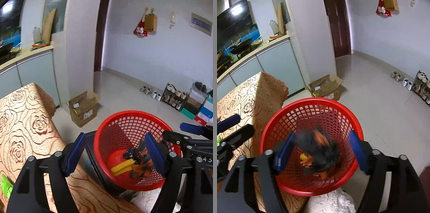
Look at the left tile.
Question: Do you know how wide the cardboard box at (83, 109) is (mm)?
Answer: ~368 mm

Question: How far would I have to move to get from the shoe rack at (174, 96) to the cardboard box at (83, 109) in a straight line (mm)?
Answer: ~1348 mm

Question: The shoe rack at (174, 96) — depth (mm)?
Answer: ~1413 mm

